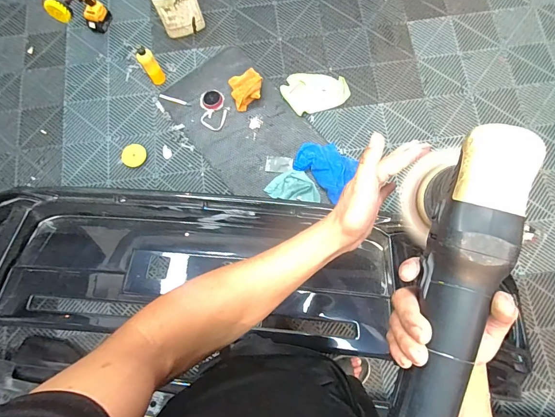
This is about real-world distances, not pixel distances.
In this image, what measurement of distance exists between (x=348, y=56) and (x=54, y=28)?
1.346 meters

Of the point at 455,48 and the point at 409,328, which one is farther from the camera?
the point at 455,48

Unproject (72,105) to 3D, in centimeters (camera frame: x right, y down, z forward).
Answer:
(-89.7, -45.2, 158.9)

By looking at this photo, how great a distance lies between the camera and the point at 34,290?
1.038 metres

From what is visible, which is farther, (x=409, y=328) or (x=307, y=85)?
(x=307, y=85)

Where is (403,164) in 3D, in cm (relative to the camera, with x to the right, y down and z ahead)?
(14.4, -5.0, 39.9)

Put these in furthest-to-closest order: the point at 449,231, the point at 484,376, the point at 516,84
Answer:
the point at 516,84, the point at 484,376, the point at 449,231

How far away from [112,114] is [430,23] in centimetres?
145.4

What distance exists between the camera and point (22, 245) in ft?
3.279

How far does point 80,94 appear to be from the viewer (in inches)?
62.78

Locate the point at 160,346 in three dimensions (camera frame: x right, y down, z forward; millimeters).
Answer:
(-106, 125, 328)

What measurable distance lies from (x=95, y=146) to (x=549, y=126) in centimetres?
189.7

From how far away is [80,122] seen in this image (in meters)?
1.556

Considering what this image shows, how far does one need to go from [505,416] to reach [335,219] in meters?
1.236

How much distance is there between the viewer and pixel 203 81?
1520 millimetres

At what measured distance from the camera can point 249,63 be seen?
153.8 centimetres

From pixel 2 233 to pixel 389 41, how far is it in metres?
1.600

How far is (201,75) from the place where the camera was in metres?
1.533

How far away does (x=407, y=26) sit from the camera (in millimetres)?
1542

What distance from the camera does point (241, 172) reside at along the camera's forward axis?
144.6 cm

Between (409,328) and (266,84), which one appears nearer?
(409,328)

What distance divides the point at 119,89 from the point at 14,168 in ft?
1.846

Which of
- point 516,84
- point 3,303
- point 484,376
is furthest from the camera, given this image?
point 516,84
